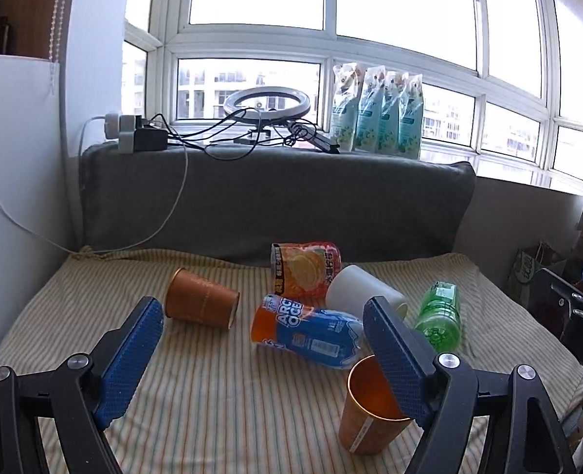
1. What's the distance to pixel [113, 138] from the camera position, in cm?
About 46.1 cm.
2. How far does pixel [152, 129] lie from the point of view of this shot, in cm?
About 48.3 cm.
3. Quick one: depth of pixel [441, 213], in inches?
About 23.9 in.
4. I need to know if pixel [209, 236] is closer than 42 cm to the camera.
No.
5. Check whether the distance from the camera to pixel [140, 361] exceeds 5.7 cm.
Yes.
